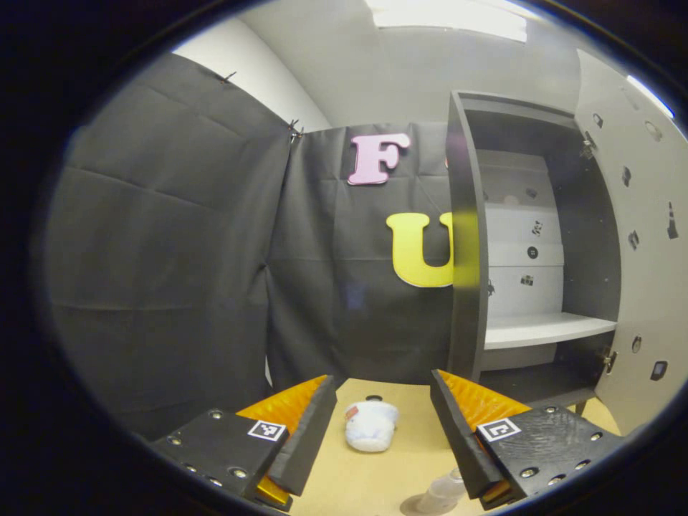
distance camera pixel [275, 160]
About 1.107 meters.
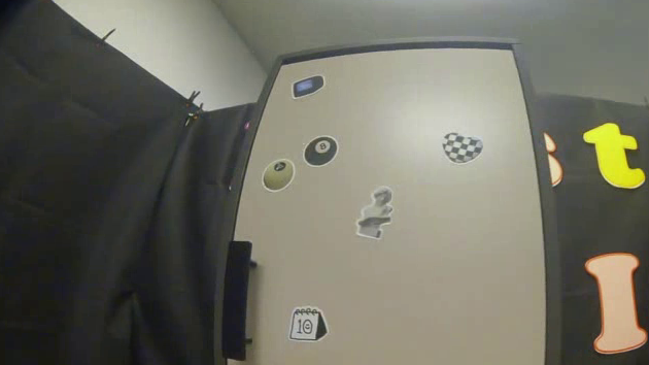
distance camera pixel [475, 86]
About 0.386 meters.
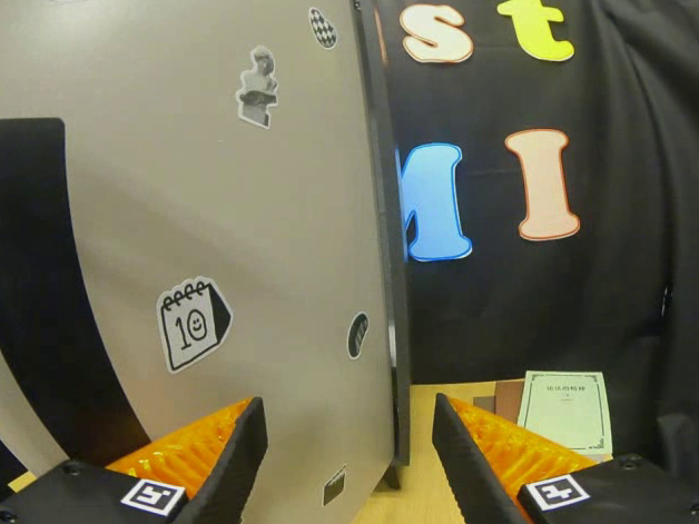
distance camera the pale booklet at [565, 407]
About 0.481 meters.
